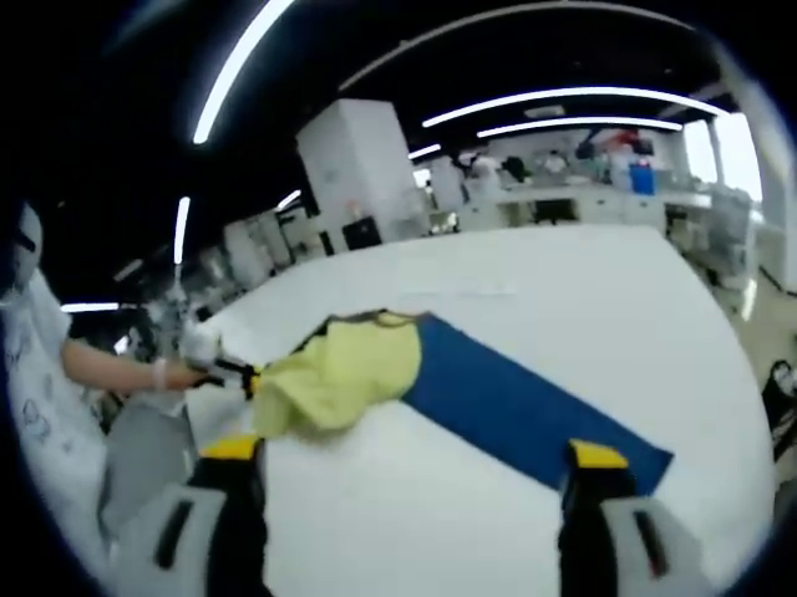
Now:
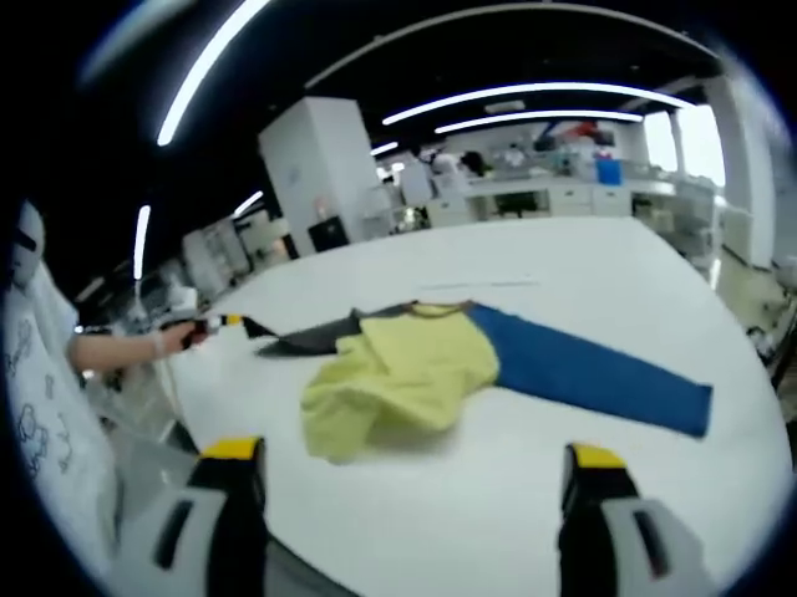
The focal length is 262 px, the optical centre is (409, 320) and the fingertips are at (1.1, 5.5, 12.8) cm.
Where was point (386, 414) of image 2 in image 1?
[293, 409]
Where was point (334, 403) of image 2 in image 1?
[264, 394]
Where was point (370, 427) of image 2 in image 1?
[285, 419]
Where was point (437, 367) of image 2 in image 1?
[354, 373]
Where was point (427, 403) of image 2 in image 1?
[324, 403]
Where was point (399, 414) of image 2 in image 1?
[300, 410]
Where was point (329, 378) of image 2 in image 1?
[270, 371]
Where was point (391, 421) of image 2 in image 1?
[301, 414]
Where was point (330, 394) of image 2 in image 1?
[262, 385]
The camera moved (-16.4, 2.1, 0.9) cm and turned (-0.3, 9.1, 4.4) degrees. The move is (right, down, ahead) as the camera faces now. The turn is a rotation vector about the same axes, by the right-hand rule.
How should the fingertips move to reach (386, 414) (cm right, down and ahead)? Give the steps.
Match in image 1: (293, 409)
Lens distortion: too large to triangulate
Depth ≈ 27.9 cm
Right of the camera ≈ -2.6 cm
Down from the camera ≈ 10.6 cm
Offset = (right, down, depth) - fingertips = (-2.6, 10.6, 27.9) - (1.1, 5.5, 12.8) = (-3.7, 5.1, 15.1) cm
Would the fingertips close on that exact spot? no
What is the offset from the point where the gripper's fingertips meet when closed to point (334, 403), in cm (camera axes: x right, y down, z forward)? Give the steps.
Match in image 1: (264, 394)
Lens distortion: too large to triangulate
Depth ≈ 29.1 cm
Right of the camera ≈ -9.0 cm
Down from the camera ≈ 9.9 cm
Offset = (right, down, depth) - fingertips = (-9.0, 9.9, 29.1) - (1.1, 5.5, 12.8) = (-10.1, 4.4, 16.3) cm
Would the fingertips close on that exact spot? no
